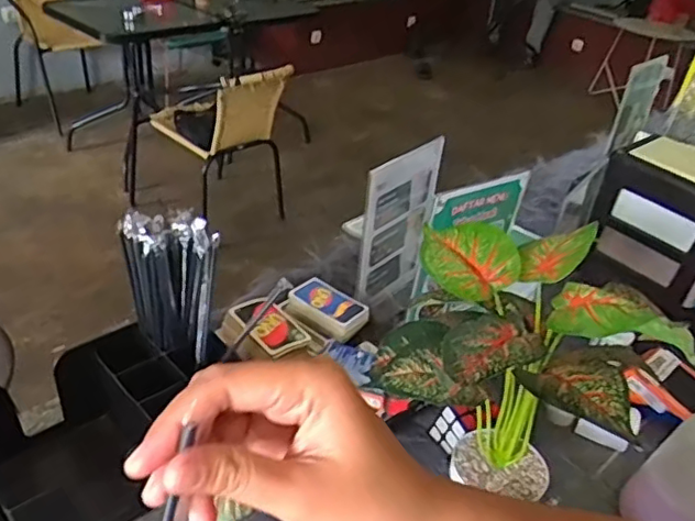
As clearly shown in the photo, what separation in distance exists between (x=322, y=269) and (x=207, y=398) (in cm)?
66.1

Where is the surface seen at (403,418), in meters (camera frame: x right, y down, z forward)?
(0.060, 0.171, 0.694)

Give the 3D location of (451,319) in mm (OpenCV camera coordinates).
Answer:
(96, 55, 602)

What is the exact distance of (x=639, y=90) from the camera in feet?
4.290

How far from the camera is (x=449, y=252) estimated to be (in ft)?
1.783

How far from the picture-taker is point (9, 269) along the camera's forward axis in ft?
7.756

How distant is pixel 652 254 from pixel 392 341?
476mm

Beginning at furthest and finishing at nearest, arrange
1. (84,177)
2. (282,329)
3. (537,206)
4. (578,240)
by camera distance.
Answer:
1. (84,177)
2. (537,206)
3. (282,329)
4. (578,240)

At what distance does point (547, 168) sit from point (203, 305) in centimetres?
90.9

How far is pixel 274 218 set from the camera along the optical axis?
9.279 ft

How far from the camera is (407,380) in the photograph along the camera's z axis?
0.520m

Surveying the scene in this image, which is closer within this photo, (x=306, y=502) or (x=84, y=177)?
(x=306, y=502)

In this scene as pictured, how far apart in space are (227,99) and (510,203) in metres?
1.608

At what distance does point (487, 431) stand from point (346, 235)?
1.534ft

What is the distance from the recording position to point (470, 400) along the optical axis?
514mm

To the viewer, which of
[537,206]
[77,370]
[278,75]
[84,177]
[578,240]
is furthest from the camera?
[84,177]

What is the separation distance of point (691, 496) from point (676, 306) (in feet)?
1.155

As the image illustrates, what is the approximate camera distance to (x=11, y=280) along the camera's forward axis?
2361mm

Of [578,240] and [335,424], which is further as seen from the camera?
[578,240]

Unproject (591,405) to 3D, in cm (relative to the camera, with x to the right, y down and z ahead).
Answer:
(17.2, 10.3, 45.8)

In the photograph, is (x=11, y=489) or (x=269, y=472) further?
(x=11, y=489)

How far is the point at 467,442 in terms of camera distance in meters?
0.594

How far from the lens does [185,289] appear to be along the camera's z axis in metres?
0.605
